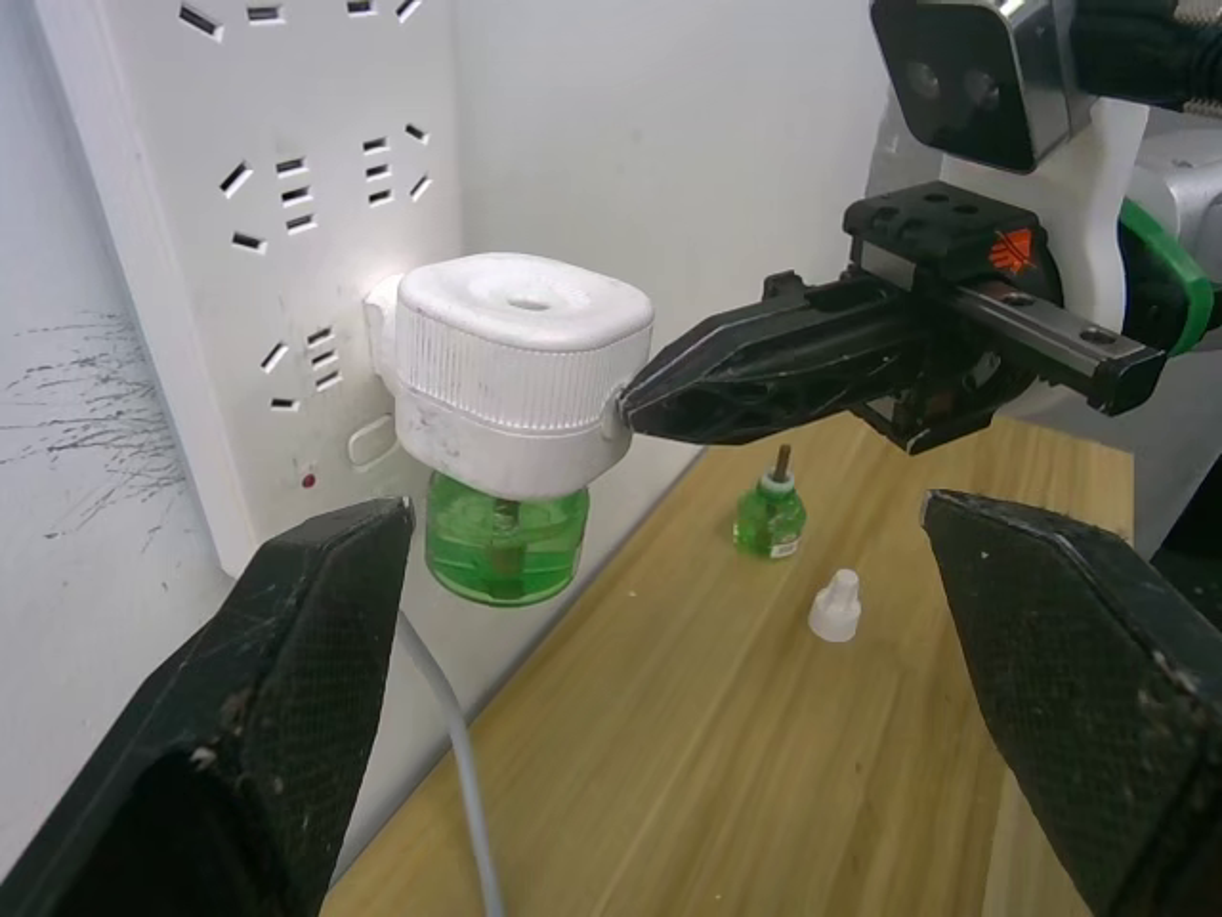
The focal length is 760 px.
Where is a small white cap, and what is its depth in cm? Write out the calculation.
Location: (833, 604)
Edges: (827, 641), (847, 569)
Size in pixels = √((847 - 827)² + (641 - 569)²) = 75 px
True size ≈ 4.4 cm
Distance = focal length × true size / size in pixels = 760 × 4.4 / 75 = 44.6 cm
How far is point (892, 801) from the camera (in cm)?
36.3
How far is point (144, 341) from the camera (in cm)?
16.8
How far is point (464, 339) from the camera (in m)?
0.157
